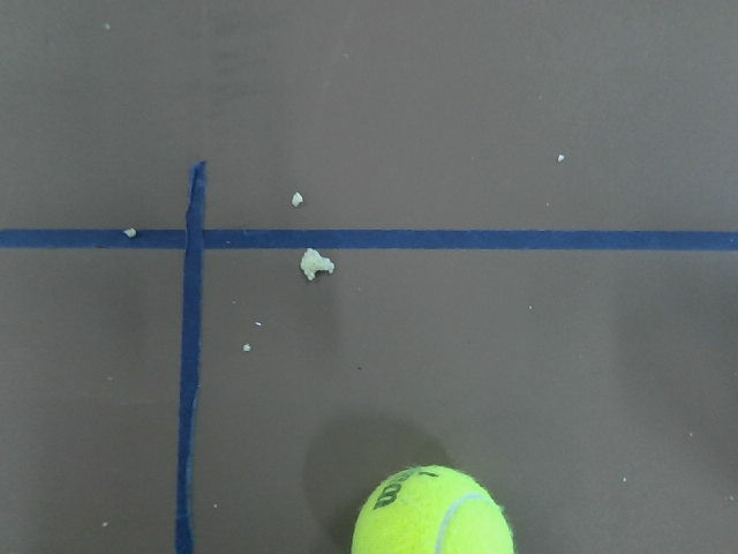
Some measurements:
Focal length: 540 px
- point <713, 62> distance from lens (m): 0.276
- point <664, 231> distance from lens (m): 0.272
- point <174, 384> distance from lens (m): 0.267
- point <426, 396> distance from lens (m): 0.267
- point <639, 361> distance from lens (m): 0.269
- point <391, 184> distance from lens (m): 0.273
